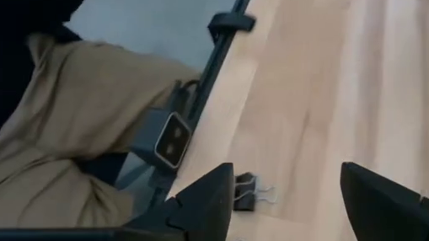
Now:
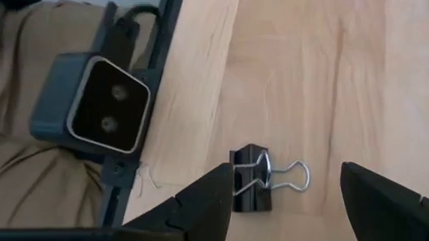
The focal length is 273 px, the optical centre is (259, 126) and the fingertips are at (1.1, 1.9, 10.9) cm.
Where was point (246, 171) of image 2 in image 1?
[242, 187]
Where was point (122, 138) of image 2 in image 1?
[173, 158]
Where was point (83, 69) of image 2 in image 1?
[166, 118]
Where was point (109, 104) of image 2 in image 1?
[171, 138]
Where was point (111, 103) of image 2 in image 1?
[172, 137]
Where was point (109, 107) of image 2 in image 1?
[172, 140]
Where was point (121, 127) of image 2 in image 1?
[174, 152]
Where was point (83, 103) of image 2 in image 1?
[163, 136]
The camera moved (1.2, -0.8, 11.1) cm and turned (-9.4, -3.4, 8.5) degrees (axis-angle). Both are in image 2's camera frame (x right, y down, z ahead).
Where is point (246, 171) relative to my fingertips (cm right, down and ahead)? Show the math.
Match in image 1: (242, 187)
Lens distortion: small
Without the rotation = (242, 187) rotated by (9.4, 3.4, -8.5) degrees = (264, 142)
Shift in y = 142 - 171 = -29 px
Pixels from centre = 142 - 126 = 16 px
Depth = (focal length · move down - pixels from centre · move ahead) / shift = (273 · (-0.8) - 16 · 11.1) / (-29) = (-218.4 - 177.6) / (-29) = -396 / (-29) = 13.7 cm
Right of the camera = (x - centre x) · depth / focal length = (246 - 259) · 13.7 / 273 = -0.7 cm
Down from the camera = (y - centre y) · depth / focal length = (171 - 126) · 13.7 / 273 = 2.3 cm
Offset = (right, down, depth) - fingertips = (-0.7, 2.3, 13.7) - (1.1, 1.9, 10.9) = (-1.8, 0.4, 2.8) cm
Between the fingers? no
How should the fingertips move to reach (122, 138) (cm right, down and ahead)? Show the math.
Match in image 1: (173, 158)
Lens distortion: small
Without the rotation = (173, 158) rotated by (9.4, 3.4, -8.5) degrees = (193, 124)
Shift in x = 193 - 122 = 71 px
Pixels from centre = 193 - 259 = -66 px
Depth = (focal length · move right - pixels from centre · move ahead) / shift = (273 · 1.2 - (-66) · 11.1) / 71 = (327.6 - (-732.6)) / 71 = 1060.2 / 71 = 14.9 cm
Right of the camera = (x - centre x) · depth / focal length = (122 - 259) · 14.9 / 273 = -7.5 cm
Down from the camera = (y - centre y) · depth / focal length = (138 - 126) · 14.9 / 273 = 0.7 cm
Offset = (right, down, depth) - fingertips = (-7.5, 0.7, 14.9) - (1.1, 1.9, 10.9) = (-8.6, -1.2, 4.0) cm
Between the fingers? no
